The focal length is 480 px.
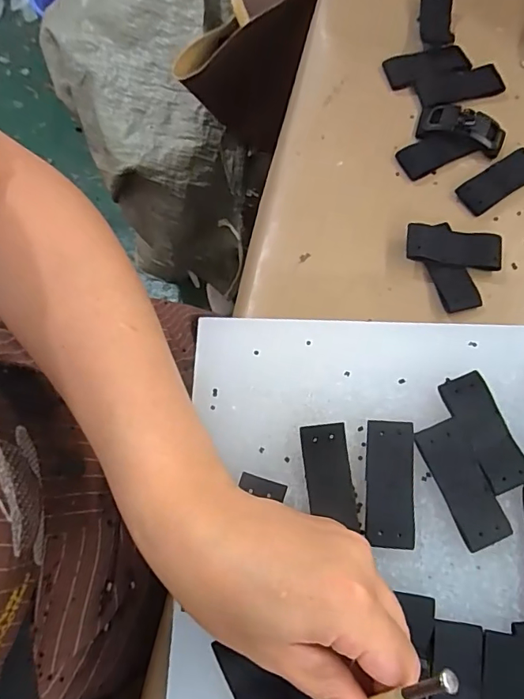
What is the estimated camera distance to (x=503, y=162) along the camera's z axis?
36.1cm

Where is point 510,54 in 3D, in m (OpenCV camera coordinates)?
(0.210, -0.239, 0.415)

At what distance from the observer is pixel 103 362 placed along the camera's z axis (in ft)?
0.742

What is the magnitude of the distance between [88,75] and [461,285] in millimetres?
773

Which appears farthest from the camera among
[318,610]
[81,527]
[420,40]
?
[420,40]

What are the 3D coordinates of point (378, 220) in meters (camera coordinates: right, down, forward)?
(0.087, -0.088, 0.352)

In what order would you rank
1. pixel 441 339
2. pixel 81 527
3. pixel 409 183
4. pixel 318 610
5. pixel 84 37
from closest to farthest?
1. pixel 318 610
2. pixel 441 339
3. pixel 81 527
4. pixel 409 183
5. pixel 84 37

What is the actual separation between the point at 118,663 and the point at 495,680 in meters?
0.251

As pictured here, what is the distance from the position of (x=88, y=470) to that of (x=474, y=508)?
0.244m

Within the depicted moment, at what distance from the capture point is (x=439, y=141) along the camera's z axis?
1.220ft

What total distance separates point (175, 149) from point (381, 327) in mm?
653

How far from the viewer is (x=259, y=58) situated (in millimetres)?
596

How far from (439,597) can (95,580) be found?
0.219 m

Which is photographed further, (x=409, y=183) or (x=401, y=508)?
(x=409, y=183)

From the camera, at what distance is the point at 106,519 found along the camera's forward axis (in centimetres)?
32.2

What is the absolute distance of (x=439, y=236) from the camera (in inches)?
13.24

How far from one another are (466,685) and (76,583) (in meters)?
0.236

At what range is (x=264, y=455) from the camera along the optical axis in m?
0.260

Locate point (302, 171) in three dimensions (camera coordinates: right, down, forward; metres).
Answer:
(0.034, -0.129, 0.379)

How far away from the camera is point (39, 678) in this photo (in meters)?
0.296

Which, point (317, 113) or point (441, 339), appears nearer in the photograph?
point (441, 339)

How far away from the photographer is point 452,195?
0.359 m

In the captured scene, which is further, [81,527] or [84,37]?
[84,37]
